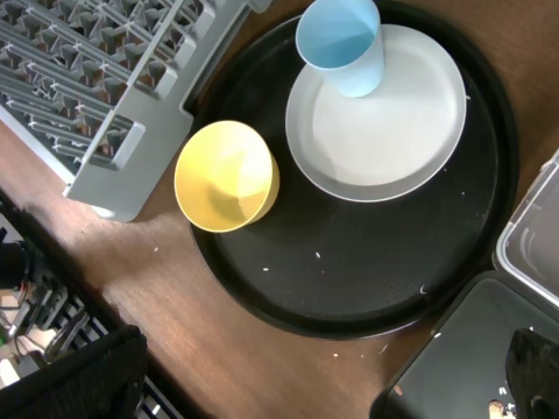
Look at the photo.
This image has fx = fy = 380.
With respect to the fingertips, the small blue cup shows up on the right side of the frame.
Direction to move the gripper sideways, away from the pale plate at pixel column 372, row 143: left.
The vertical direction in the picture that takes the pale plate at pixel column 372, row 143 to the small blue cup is up.
